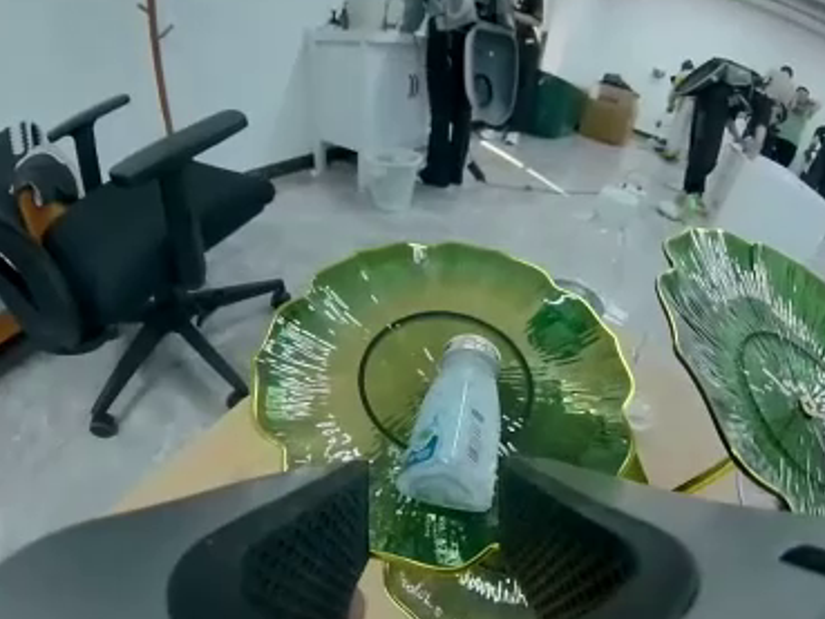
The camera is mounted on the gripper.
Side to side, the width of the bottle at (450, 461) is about 3 cm.
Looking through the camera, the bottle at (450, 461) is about 12 cm away.
